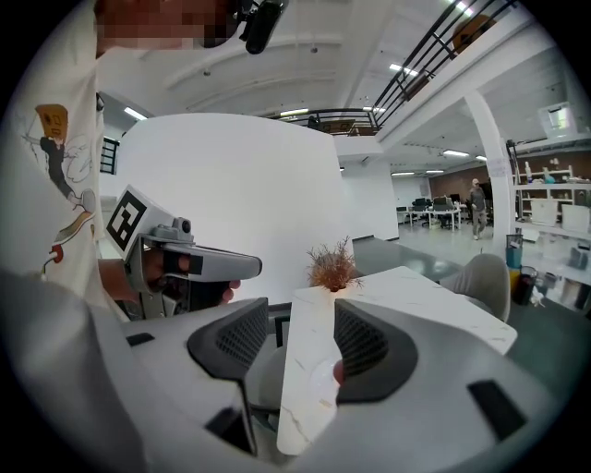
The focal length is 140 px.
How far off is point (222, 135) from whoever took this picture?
About 46 in

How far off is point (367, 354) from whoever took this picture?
About 3 in

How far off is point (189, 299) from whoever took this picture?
About 6 in

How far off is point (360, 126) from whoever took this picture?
About 120 in

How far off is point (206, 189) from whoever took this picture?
About 45 in

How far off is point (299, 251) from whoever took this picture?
About 55 in

